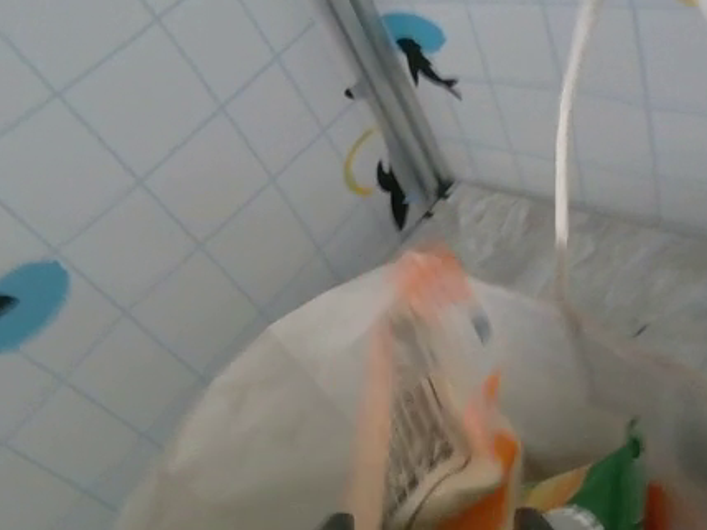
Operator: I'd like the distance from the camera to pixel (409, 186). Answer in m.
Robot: Around 0.726 m
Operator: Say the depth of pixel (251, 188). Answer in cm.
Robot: Around 60.6 cm
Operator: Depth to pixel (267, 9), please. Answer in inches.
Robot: Around 22.5 in
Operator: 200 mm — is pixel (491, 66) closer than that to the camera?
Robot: No
